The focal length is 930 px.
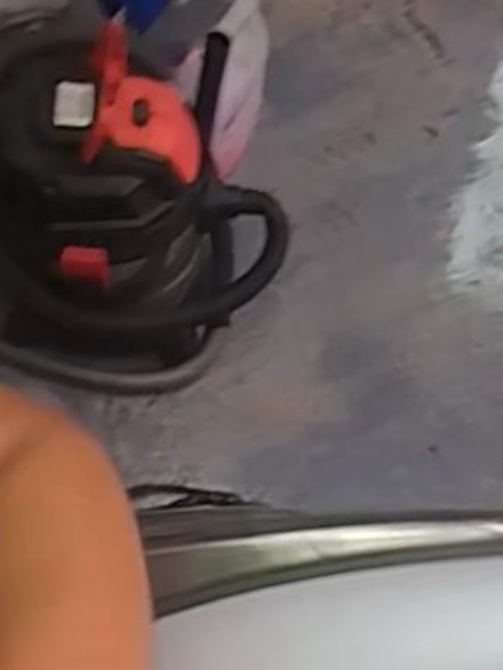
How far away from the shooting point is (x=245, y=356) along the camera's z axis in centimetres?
150.4

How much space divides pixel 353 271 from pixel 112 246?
586mm

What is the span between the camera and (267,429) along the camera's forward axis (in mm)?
1499

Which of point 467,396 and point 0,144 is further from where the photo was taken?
point 467,396

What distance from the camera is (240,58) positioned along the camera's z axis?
150.0 cm

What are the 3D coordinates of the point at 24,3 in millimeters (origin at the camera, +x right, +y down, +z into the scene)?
(-386, -559, 1612)

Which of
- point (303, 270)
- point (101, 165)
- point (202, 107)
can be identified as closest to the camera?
point (101, 165)

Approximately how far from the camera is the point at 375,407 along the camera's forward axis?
1.539m

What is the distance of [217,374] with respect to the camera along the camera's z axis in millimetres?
1489

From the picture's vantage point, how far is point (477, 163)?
1818 mm

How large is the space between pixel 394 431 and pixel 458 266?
334 mm

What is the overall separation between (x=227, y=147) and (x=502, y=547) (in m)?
1.235

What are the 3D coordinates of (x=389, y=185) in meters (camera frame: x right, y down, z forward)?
(0.259, -0.280, 1.797)

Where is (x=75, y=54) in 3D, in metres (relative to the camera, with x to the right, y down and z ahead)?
(-0.232, -0.368, 1.250)

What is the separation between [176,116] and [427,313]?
64.9 centimetres

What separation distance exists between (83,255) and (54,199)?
0.079 meters

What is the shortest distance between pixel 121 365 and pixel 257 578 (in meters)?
1.035

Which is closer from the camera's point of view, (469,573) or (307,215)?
(469,573)

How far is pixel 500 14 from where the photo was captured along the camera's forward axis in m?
2.016

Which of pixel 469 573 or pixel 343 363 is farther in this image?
pixel 343 363

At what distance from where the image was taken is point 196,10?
165.8 centimetres

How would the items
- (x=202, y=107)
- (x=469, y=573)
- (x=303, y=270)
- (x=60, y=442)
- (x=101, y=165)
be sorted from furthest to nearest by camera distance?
(x=303, y=270) → (x=202, y=107) → (x=101, y=165) → (x=469, y=573) → (x=60, y=442)

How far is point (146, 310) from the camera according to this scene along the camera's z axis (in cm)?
135.6
